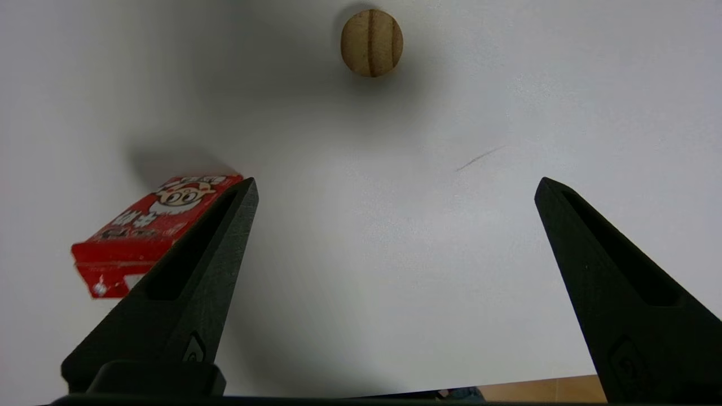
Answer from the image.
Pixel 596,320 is 14.8 cm above the tabletop.
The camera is 22.4 cm above the tabletop.
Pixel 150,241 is 8.5 cm above the tabletop.
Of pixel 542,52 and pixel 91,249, pixel 542,52 is lower.
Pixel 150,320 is 16.5 cm above the tabletop.
